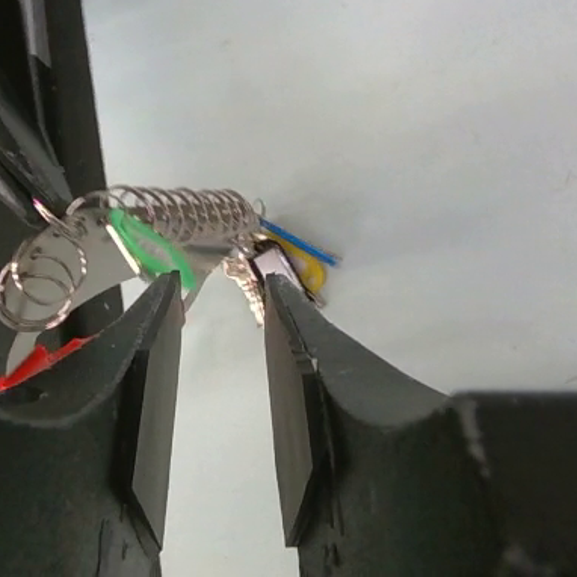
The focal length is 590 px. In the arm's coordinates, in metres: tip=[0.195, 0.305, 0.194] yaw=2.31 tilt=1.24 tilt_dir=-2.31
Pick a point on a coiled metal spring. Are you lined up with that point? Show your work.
Coiled metal spring: pixel (182, 215)
Where the gripper would land if lowered straight down: (315, 360)
Error right in the picture ≈ -0.025 m
Error up in the picture ≈ 0.035 m
Picture right, in the arm's axes = (cos(yaw), sin(yaw)) = (cos(2.31), sin(2.31)) = (-0.674, 0.739)
Picture up, in the arm's axes = (-sin(yaw), cos(yaw)) = (-0.739, -0.674)
Move = error right · picture right + error up · picture up = -0.025 · (-0.674, 0.739) + 0.035 · (-0.739, -0.674) = (-0.009, -0.042) m
Goal = tip + move = (0.195, 0.305) + (-0.009, -0.042) = (0.186, 0.263) m
Length of the move = √((-0.009)² + (-0.042)²) = 0.043 m
Lined up (within 0.02 m)? 0.043 ≥ 0.02, so no
